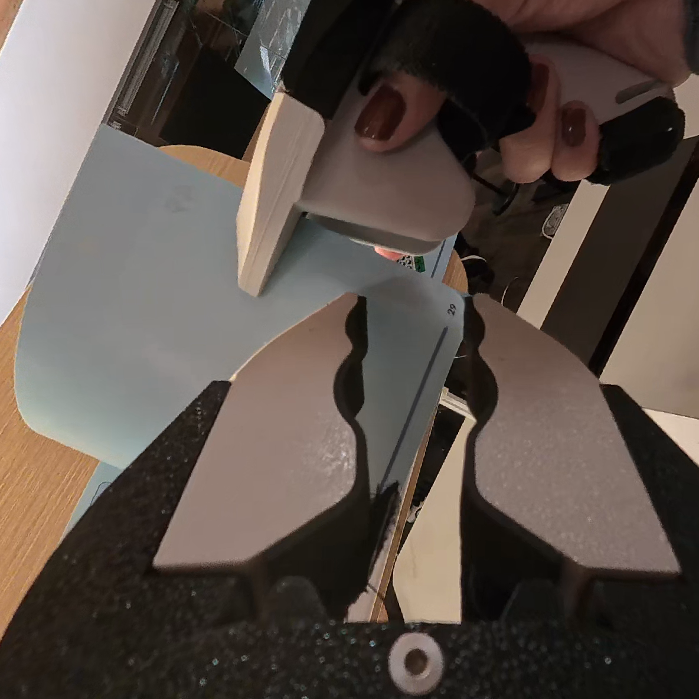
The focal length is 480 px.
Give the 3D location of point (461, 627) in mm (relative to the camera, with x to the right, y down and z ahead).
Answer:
(13, 31, 53)

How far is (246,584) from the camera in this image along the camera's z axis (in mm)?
66

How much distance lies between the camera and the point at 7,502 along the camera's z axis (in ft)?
0.829

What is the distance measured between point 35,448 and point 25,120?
12.941ft

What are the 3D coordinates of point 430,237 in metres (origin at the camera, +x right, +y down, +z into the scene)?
(0.025, -0.032, 0.133)

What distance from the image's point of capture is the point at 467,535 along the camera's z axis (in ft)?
0.247

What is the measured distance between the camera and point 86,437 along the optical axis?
6.51 inches

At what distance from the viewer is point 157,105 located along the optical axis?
3.530m

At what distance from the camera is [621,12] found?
122mm

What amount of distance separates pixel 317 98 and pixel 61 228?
88 millimetres

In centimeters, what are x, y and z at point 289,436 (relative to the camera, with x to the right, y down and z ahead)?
(-0.9, 1.5, 8.4)

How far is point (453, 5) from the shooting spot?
0.104 meters

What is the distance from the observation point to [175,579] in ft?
0.215

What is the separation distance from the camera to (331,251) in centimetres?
15.1
